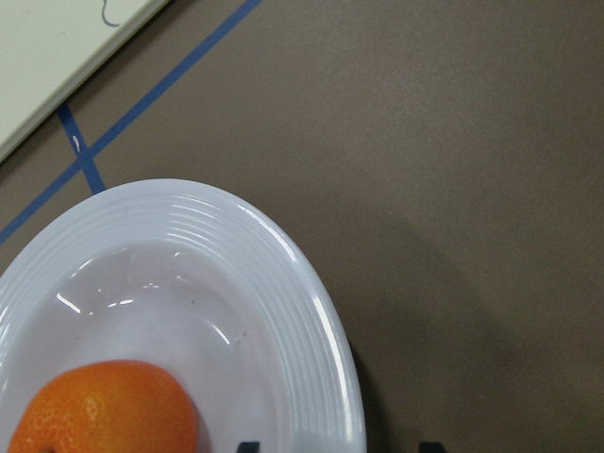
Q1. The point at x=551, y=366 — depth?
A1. ~6 in

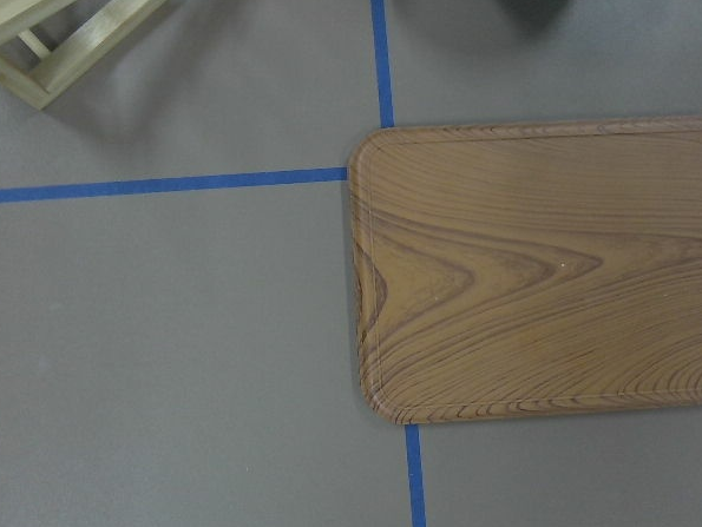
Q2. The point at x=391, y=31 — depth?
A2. ~17 in

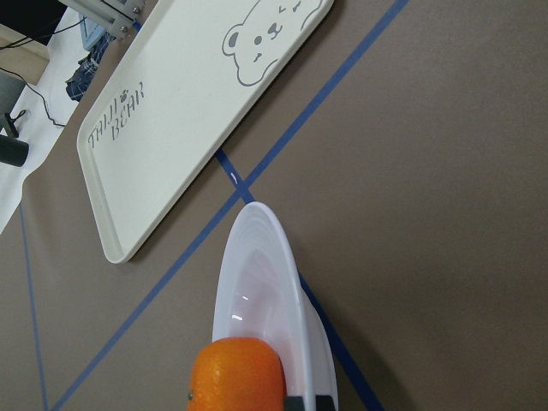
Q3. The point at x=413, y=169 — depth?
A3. ~10 in

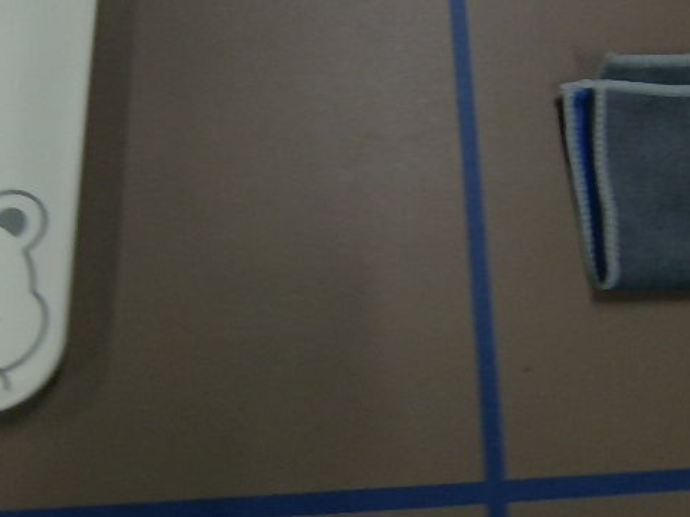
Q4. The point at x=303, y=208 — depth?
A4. ~14 in

